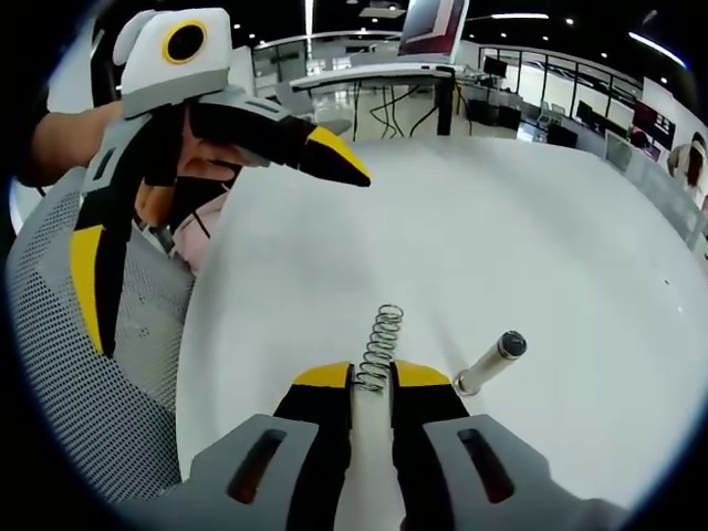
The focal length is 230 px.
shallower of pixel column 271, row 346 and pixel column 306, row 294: pixel column 271, row 346
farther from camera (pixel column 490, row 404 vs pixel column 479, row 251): pixel column 479, row 251
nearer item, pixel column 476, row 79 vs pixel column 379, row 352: pixel column 379, row 352
